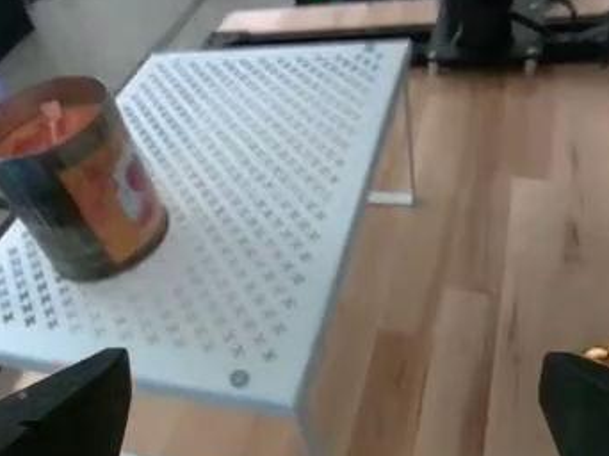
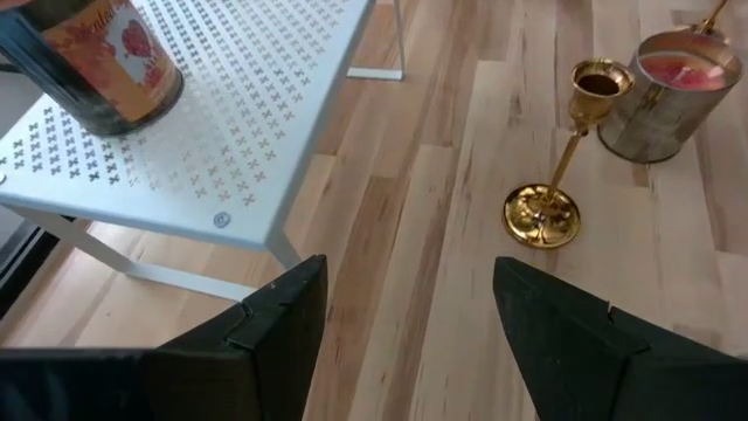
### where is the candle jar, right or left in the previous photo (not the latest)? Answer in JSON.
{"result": "left"}

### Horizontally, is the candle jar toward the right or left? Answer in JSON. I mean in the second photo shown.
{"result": "right"}

